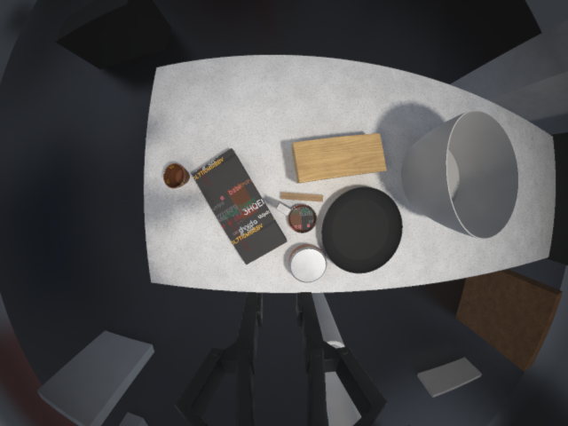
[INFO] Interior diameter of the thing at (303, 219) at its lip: 61 mm
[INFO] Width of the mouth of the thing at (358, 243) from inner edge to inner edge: 199 mm
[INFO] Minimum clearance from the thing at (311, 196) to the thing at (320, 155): 21 mm
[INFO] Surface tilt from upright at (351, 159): 90 deg
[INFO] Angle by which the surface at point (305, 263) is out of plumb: 90 deg
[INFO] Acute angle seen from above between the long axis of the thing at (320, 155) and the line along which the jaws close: 9 deg
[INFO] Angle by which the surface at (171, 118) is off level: 0 deg
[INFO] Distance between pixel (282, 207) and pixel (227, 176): 143 mm
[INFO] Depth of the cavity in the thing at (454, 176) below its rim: 197 mm
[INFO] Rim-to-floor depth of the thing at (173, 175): 45 mm
